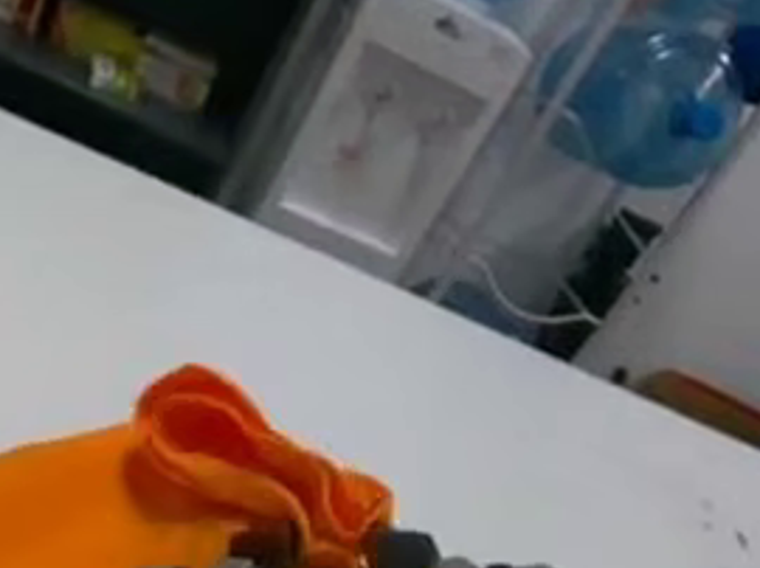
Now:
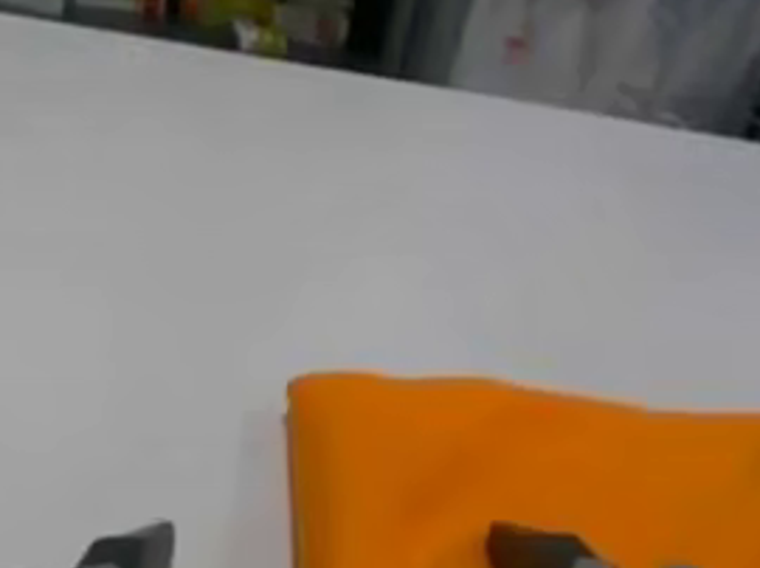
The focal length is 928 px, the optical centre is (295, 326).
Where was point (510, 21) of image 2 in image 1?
[347, 130]
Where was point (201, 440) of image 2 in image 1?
out of view
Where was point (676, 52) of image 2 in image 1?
[511, 204]
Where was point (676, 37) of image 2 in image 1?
[513, 192]
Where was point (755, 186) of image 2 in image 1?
[353, 324]
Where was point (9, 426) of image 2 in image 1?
out of view
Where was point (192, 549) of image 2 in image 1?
out of view
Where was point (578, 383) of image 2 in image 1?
out of view
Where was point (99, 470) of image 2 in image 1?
out of view
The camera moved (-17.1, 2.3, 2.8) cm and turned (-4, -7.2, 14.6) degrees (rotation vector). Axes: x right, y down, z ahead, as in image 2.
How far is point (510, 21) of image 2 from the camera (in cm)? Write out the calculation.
Same point in image 1: (347, 130)
Lens distortion: small
Without the rotation = (347, 130) rotated by (4, 7.2, -14.6) degrees = (405, 37)
Parallax in x = 405 - 510 = -105 px
Pixels from centre = 405 - 295 = 110 px
Depth = (focal length * move right - pixels from centre * move ahead) / parallax = (928 * (-17.1) - 110 * 2.8) / (-105) = (-15868.8 - 308) / (-105) = -16176.8 / (-105) = 154.1 cm
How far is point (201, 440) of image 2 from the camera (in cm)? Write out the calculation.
Same point in image 1: out of view, so can't triangulate
Estimated depth ≈ 28.1 cm
